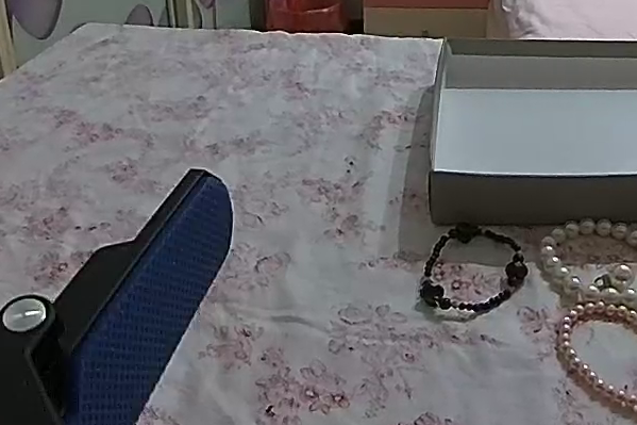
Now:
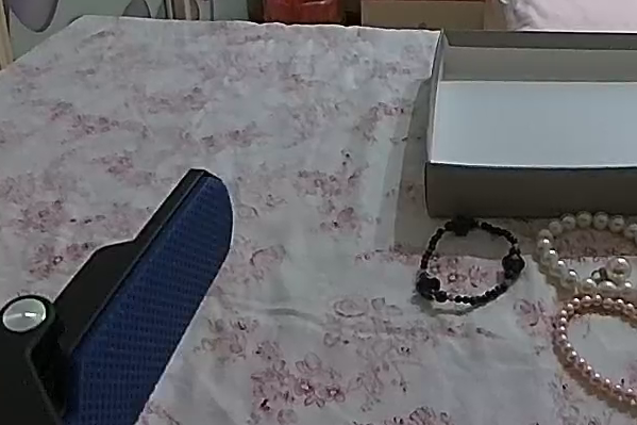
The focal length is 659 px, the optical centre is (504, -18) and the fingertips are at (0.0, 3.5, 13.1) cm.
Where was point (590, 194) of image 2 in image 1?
[593, 201]
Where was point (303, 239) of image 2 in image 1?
[308, 246]
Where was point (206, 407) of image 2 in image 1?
[212, 413]
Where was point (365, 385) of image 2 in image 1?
[369, 391]
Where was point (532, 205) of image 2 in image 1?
[535, 212]
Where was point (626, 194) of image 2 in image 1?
[629, 201]
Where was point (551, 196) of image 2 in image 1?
[554, 203]
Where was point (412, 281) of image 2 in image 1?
[416, 288]
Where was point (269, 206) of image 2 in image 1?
[274, 213]
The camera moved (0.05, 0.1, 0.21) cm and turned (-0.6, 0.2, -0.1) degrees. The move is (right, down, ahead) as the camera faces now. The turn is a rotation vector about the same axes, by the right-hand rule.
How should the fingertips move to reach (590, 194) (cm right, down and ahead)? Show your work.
In image 1: (593, 201)
Lens distortion: small
Corrected for the turn = (593, 201) rotated by (0.6, -0.2, 0.1) degrees = (590, 193)
Shift in y = 193 − 194 = -1 px, too small to triangulate
Depth by eye ≈ 34.9 cm
Right of the camera ≈ 4.8 cm
Down from the camera ≈ 11.7 cm
Offset = (right, down, depth) − fingertips = (4.8, 11.7, 34.9) − (0.0, 3.5, 13.1) = (4.8, 8.2, 21.8) cm
Between the fingers? no
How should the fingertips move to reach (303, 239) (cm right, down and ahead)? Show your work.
In image 1: (308, 246)
Lens distortion: too large to triangulate
Depth by eye ≈ 31.9 cm
Right of the camera ≈ -10.7 cm
Down from the camera ≈ 13.6 cm
Offset = (right, down, depth) − fingertips = (-10.7, 13.6, 31.9) − (0.0, 3.5, 13.1) = (-10.7, 10.1, 18.8) cm
Between the fingers? no
